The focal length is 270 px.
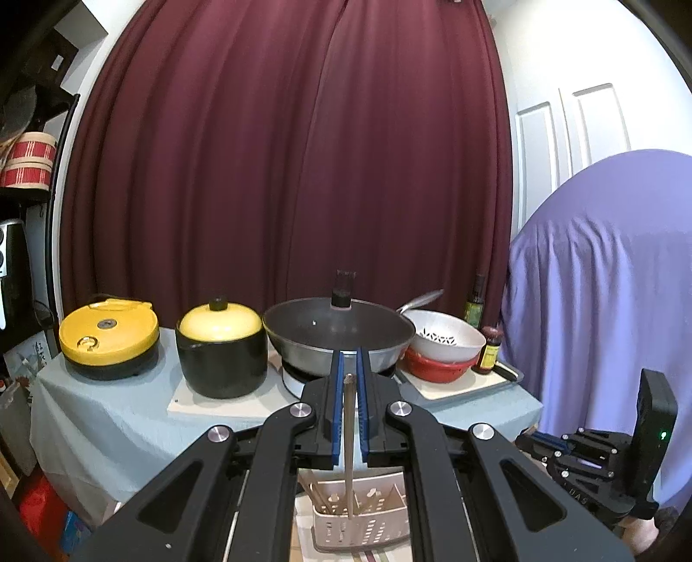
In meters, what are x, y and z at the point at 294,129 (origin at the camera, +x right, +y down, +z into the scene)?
(-0.181, -0.530, 0.742)

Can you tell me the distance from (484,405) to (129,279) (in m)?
1.189

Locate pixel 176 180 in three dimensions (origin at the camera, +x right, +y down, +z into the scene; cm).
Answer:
(-57.2, -36.6, 67.9)

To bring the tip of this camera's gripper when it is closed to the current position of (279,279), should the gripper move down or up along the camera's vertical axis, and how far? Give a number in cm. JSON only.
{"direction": "up", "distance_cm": 7.3}

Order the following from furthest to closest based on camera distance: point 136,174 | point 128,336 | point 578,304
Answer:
point 136,174, point 578,304, point 128,336

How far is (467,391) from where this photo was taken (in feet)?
1.925

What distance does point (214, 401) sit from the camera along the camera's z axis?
1.550ft

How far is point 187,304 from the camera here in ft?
2.647

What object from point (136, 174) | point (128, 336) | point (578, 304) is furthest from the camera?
point (136, 174)

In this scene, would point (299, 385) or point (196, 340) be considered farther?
point (299, 385)

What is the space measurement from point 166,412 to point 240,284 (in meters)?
0.526

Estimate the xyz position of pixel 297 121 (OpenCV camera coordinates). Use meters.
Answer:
(-0.171, -0.558, 0.729)

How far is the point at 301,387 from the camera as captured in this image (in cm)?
49.1

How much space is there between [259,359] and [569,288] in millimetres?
888

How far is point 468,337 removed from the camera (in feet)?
2.216

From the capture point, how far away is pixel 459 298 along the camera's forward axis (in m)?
0.987

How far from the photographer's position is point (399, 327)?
577mm

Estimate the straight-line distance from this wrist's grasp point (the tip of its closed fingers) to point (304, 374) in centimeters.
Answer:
39.3

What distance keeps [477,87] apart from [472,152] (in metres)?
0.305

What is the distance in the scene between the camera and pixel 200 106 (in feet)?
2.097

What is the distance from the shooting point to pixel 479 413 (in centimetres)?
53.6

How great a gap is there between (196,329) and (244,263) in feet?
1.369

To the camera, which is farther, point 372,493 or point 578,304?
point 578,304

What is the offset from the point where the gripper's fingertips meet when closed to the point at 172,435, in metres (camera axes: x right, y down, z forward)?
(-0.331, 0.236, 0.227)

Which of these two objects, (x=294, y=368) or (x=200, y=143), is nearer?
(x=294, y=368)

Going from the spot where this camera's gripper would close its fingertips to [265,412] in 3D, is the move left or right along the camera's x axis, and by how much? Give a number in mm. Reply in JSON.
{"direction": "left", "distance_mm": 170}

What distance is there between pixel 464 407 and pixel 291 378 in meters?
0.412
